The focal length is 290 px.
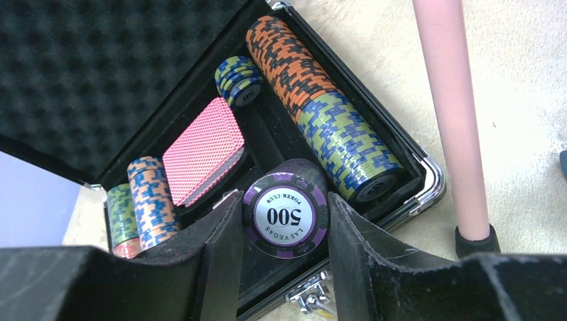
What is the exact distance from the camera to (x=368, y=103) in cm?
18.1

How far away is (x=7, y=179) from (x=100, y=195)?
15.6 cm

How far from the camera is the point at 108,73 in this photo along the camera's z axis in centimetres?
27.6

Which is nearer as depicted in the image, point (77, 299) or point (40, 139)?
point (77, 299)

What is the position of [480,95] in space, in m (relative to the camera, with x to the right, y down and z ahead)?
(0.118, -0.042, 0.177)

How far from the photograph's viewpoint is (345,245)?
0.086 m

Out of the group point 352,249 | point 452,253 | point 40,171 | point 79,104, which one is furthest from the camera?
point 40,171

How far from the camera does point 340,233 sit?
10.1 cm

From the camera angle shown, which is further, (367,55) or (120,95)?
(120,95)

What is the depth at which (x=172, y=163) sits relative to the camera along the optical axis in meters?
0.291

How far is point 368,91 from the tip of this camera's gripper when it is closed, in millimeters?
94

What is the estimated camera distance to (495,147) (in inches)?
6.56

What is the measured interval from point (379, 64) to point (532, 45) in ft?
0.298

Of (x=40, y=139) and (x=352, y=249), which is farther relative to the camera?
(x=40, y=139)

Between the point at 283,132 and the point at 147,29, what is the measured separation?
0.155m

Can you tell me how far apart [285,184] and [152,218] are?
0.186 m

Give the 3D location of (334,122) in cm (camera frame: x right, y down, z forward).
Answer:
(2.8, -2.5, 17.6)

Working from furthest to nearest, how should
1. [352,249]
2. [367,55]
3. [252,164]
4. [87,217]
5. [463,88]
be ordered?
1. [87,217]
2. [252,164]
3. [367,55]
4. [463,88]
5. [352,249]

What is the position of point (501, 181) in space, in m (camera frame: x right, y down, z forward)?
(0.119, 0.010, 0.161)

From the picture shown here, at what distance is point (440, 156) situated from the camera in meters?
0.182

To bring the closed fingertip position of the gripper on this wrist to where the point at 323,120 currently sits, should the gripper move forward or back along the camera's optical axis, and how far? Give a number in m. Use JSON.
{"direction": "forward", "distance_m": 0.032}

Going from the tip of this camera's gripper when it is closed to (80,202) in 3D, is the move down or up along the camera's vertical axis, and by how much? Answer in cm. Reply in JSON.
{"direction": "down", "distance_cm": 3.4}

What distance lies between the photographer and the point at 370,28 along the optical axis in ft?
0.764

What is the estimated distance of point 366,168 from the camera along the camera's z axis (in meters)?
0.158

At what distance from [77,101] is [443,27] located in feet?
1.071

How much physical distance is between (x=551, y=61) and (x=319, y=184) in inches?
5.96

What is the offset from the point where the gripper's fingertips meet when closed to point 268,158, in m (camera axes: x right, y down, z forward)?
(-0.015, -0.031, 0.089)
